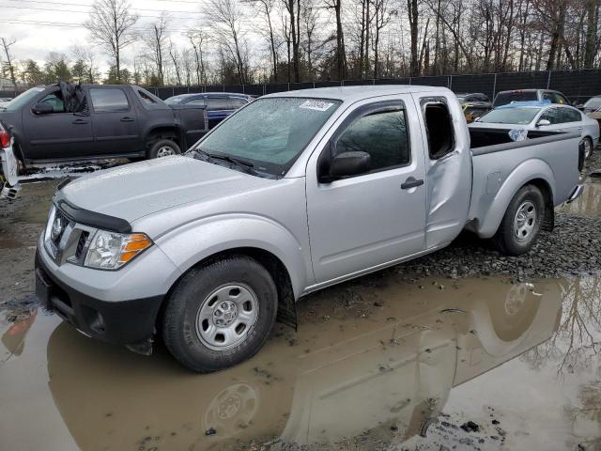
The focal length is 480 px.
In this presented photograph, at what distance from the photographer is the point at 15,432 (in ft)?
8.82

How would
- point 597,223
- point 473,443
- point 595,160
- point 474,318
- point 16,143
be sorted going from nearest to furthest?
1. point 473,443
2. point 474,318
3. point 597,223
4. point 16,143
5. point 595,160

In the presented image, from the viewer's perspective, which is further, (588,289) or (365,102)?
(588,289)

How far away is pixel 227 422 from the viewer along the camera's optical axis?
9.16 ft

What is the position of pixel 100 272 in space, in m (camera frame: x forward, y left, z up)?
(2.77, 1.16, -0.27)

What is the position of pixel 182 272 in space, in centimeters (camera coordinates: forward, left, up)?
(283, 69, -28)

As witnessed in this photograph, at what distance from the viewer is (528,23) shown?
30.1 meters

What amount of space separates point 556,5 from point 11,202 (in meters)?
29.5

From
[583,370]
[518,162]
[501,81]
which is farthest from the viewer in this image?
[501,81]

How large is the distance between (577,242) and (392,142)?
3268mm

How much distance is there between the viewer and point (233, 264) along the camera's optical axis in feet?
10.1

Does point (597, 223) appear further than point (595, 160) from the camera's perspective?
No

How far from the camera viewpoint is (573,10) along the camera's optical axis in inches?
1070

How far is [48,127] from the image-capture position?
8.69 m

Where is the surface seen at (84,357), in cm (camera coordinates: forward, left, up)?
(344, 155, -95)

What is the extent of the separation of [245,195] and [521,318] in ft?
8.65

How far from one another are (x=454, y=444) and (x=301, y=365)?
1129mm

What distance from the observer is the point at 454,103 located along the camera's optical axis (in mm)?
4359

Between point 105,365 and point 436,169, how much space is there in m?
2.98

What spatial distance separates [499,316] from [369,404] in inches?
69.7

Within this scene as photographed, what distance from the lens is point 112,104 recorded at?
31.0ft

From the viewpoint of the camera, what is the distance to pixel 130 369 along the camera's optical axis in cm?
330

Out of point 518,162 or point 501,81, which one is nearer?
point 518,162
